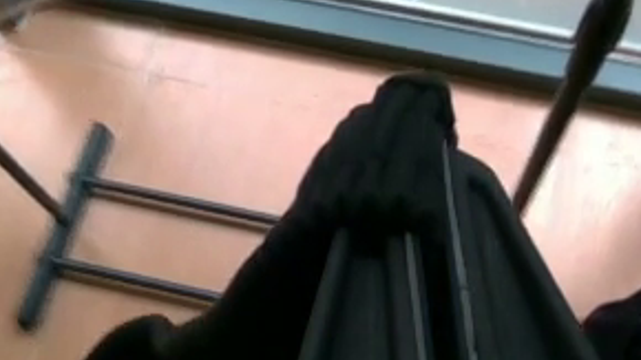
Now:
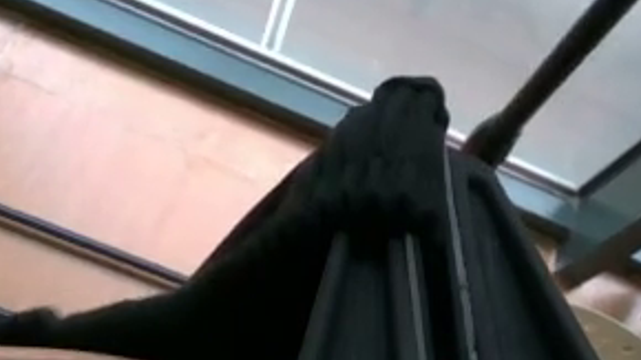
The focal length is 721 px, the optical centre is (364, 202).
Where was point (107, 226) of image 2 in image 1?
[271, 198]
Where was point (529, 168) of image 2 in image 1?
out of view
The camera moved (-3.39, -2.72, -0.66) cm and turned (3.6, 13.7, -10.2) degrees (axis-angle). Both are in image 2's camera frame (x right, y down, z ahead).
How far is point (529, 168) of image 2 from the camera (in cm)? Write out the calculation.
Match in image 1: out of view, so can't triangulate
Depth ≈ 158.8 cm
